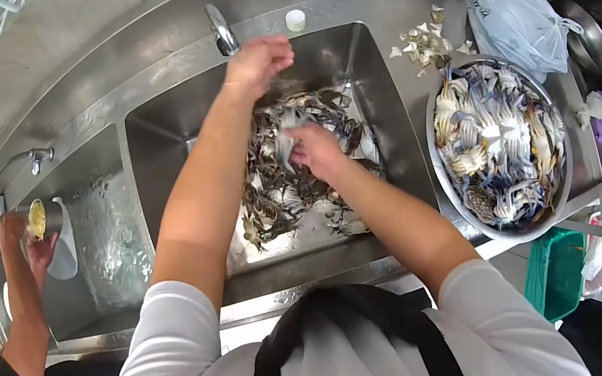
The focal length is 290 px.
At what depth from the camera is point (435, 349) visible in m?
0.190

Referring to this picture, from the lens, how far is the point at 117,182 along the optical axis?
78.8 centimetres

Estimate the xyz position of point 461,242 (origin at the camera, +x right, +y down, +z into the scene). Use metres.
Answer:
(0.205, 0.065, 0.320)

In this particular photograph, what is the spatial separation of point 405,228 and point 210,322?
264 mm

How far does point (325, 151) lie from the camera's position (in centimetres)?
46.7

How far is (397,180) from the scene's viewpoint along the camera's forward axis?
82.1 centimetres

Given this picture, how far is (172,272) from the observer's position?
27.8cm

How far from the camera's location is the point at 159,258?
0.293 m

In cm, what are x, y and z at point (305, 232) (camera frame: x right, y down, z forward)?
(1.4, 13.9, 89.8)

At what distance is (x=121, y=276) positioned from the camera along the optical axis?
0.786 meters

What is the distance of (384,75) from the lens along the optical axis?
577 millimetres

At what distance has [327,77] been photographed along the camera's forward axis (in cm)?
88.4

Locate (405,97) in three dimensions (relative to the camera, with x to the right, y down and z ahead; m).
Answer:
(0.214, -0.194, 0.549)
